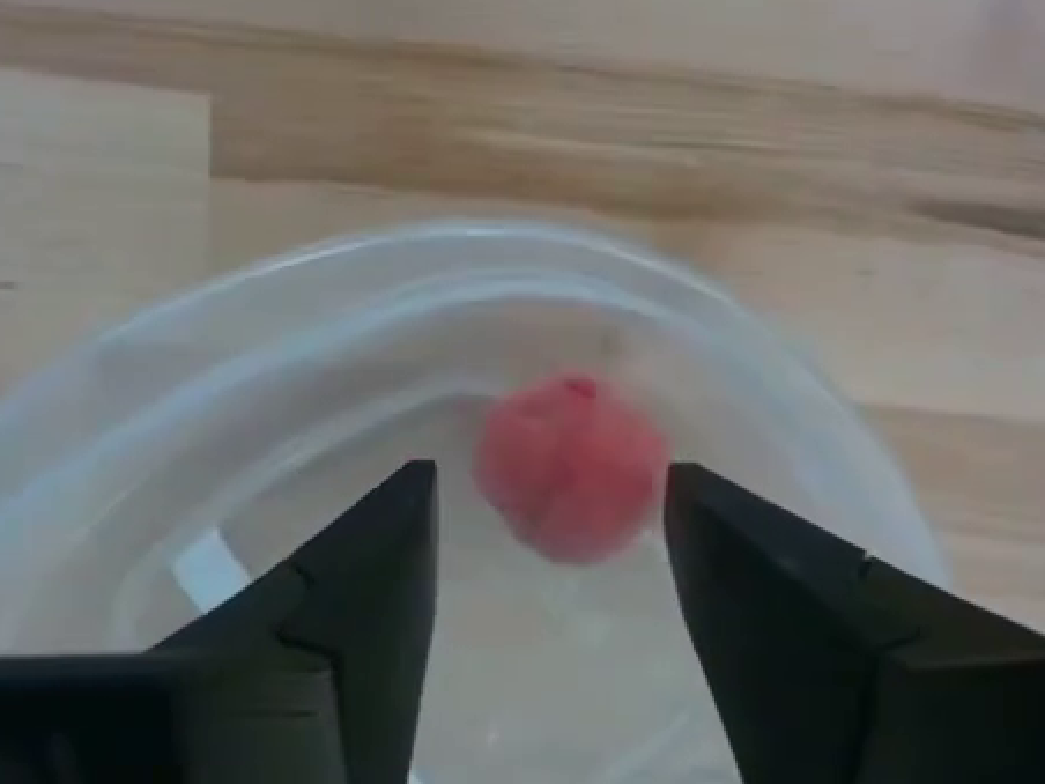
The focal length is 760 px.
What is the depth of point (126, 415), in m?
0.14
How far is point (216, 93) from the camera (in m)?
0.12
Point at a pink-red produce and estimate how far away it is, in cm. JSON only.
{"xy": [569, 466], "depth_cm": 13.7}
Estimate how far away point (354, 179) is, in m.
0.13
